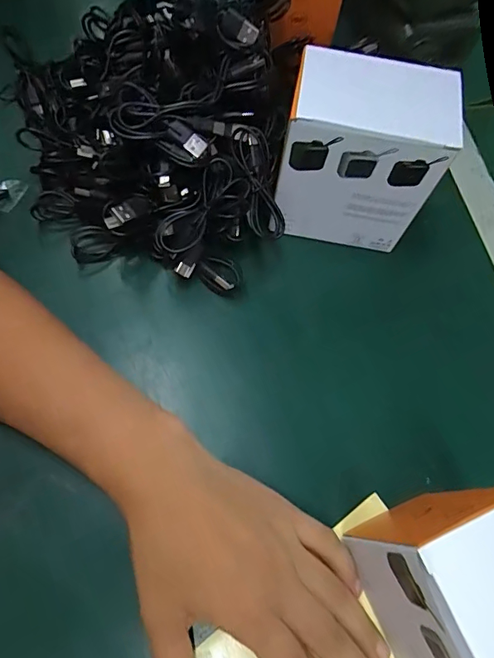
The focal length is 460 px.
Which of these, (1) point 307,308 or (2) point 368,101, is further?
(1) point 307,308

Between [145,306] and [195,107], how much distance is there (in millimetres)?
143

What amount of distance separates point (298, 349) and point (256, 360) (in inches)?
1.27

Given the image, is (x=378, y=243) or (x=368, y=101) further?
(x=378, y=243)

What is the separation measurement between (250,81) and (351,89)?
0.086m

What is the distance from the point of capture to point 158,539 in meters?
0.244

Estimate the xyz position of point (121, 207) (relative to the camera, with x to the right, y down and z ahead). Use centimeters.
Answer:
(-8.3, -8.1, 30.8)

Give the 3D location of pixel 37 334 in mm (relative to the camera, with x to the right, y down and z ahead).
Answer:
(-119, 3, 264)

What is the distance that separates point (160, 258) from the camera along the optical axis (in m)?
0.349

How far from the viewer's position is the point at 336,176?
29.8 centimetres

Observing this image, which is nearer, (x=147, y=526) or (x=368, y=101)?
(x=147, y=526)

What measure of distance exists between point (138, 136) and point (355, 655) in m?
0.338

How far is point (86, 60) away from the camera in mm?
350

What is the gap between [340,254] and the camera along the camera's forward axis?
35.9 centimetres

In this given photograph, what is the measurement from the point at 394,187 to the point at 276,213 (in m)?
0.079

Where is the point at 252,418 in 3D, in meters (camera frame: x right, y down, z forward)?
(0.004, 0.063, 0.326)

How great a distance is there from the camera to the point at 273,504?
26.5 cm

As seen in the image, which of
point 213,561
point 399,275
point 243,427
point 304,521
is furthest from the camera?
point 399,275

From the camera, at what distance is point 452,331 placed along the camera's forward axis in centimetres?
35.1

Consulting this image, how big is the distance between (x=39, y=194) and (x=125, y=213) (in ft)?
0.298

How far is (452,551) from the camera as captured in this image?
0.607 feet

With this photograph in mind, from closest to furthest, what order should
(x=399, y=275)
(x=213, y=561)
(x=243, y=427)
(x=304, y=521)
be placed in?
(x=213, y=561)
(x=304, y=521)
(x=243, y=427)
(x=399, y=275)

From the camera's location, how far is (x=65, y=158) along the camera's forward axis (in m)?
0.344
